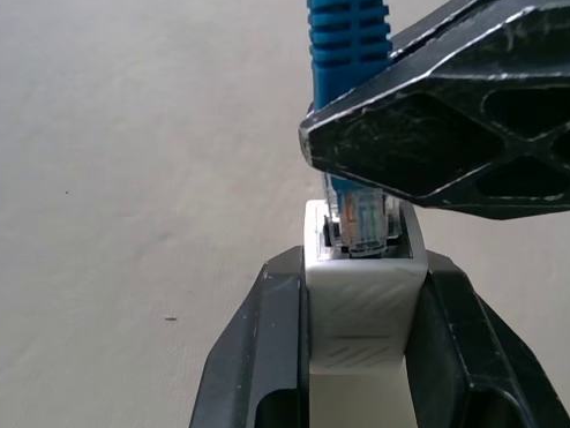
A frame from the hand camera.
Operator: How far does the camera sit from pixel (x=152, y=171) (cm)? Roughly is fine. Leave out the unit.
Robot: 11
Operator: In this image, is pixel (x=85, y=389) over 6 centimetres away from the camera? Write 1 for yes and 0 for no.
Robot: 1
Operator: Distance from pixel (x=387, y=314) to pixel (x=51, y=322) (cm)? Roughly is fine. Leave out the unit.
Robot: 7
